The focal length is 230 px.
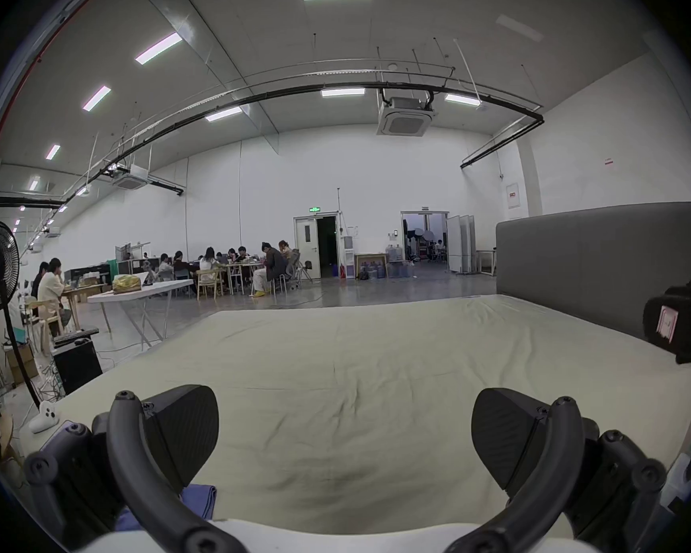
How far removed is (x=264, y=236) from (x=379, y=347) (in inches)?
287.06

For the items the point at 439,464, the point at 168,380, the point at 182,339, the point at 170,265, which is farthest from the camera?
the point at 170,265

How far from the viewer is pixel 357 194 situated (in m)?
7.131

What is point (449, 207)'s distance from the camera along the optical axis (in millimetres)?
7123

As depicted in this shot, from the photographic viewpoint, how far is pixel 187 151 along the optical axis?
6.434 meters

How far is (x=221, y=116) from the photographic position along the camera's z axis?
4855 mm

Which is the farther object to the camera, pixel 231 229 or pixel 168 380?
pixel 231 229

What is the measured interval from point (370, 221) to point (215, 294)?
16.700 ft

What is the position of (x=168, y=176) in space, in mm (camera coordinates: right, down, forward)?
(-7362, -4167, 6937)

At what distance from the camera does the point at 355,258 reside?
704.4 cm

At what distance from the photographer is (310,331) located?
956mm

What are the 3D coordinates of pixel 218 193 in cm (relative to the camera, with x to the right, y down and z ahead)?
(-463.0, -302.7, 706.8)

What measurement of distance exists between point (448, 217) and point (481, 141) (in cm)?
368.6

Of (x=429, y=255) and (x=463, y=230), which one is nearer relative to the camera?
(x=463, y=230)

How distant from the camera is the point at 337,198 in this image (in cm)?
715.0

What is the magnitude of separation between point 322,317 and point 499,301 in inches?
41.66

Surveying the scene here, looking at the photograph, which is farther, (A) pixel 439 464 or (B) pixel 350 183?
(B) pixel 350 183

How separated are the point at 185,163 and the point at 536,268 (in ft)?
34.786

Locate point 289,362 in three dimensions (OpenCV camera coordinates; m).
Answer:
(-0.181, 0.274, 0.678)

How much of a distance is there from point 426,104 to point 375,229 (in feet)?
14.450

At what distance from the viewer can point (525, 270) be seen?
1.074m

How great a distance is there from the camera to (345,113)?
240.51 inches

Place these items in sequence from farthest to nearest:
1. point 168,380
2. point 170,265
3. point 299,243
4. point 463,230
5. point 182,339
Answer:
point 299,243 > point 463,230 > point 170,265 > point 182,339 > point 168,380
